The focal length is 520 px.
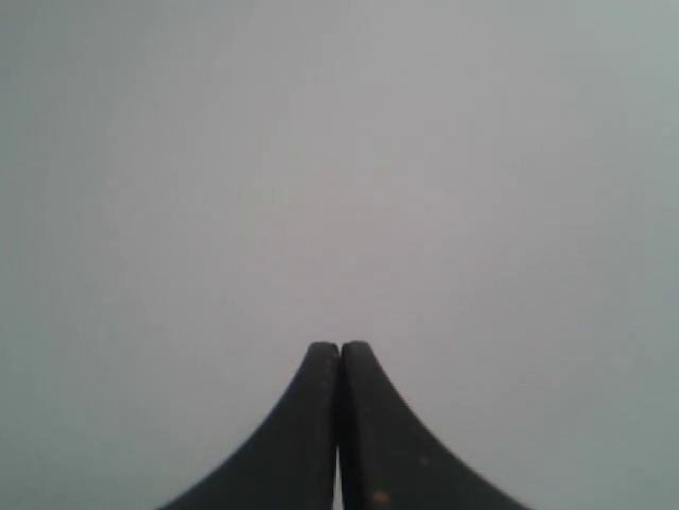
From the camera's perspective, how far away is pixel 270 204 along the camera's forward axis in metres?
0.422

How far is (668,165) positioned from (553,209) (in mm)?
96

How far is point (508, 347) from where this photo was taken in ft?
1.341

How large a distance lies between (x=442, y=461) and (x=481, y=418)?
364 millimetres

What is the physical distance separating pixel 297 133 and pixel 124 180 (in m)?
0.145

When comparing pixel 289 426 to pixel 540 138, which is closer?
pixel 289 426

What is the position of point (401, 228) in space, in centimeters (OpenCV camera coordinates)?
(5.1, -0.4, 41.7)

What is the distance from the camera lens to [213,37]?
0.433 meters

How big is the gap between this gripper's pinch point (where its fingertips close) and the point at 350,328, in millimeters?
297

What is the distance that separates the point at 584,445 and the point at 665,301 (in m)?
0.127

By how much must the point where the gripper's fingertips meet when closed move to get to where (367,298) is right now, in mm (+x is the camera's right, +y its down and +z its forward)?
(24, 19, 294)

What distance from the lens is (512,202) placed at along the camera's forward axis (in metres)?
0.416

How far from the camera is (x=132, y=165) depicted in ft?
1.403

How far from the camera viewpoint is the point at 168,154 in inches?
16.83

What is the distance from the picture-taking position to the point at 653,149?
0.415 metres

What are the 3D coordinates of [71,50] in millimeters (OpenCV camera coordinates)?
(-220, -152, 436)

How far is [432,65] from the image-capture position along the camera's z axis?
0.426 meters

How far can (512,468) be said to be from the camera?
40.4 centimetres

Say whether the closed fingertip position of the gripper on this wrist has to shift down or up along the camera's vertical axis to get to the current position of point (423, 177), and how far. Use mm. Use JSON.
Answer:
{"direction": "up", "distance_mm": 77}

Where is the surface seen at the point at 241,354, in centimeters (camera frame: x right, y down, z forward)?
(-7.6, 9.5, 41.4)

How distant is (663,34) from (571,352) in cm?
26.4

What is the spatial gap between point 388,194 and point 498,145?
9.6 centimetres

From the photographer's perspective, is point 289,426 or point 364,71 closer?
point 289,426

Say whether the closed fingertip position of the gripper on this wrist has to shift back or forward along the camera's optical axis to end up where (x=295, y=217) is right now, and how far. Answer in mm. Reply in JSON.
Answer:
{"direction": "forward", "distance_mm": 300}
